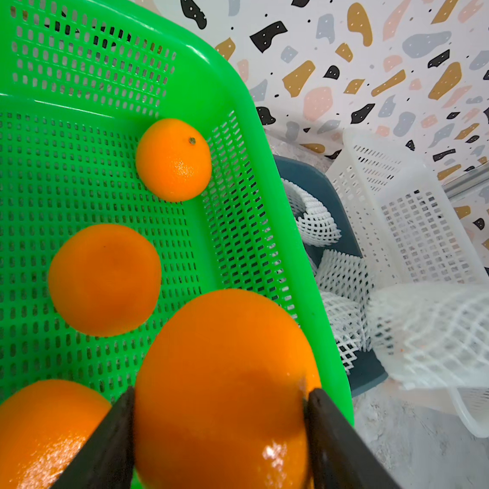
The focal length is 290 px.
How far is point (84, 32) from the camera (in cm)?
23.1
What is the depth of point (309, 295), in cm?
22.1
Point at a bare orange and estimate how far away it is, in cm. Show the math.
Pixel: (228, 375)
Opposite edges: (136, 389), (312, 389)
Apparent size = 312 - 136 = 176 px
Real size ≈ 5.2 cm
Distance from the camera = focal length · real size / apparent size = 290 · 5.2 / 176 = 8.6 cm
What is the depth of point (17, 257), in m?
0.21
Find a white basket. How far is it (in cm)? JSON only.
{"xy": [413, 238], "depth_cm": 48.9}
